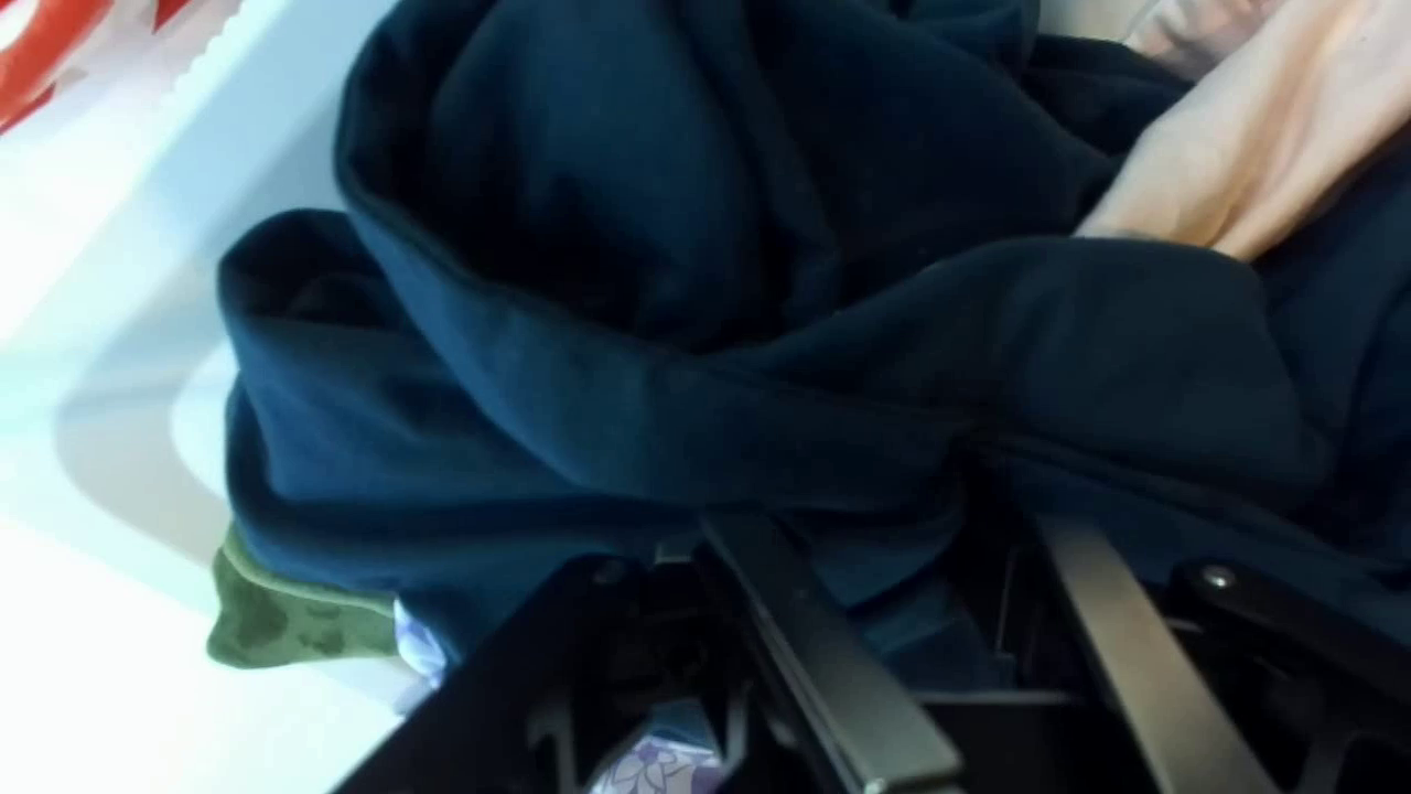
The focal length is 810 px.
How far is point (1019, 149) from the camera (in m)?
0.15
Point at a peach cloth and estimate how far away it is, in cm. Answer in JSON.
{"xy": [1236, 156], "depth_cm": 17.5}
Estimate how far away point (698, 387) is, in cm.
11.5
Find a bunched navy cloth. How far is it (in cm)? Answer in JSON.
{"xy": [617, 407], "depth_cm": 11.5}
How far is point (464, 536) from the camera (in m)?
0.14
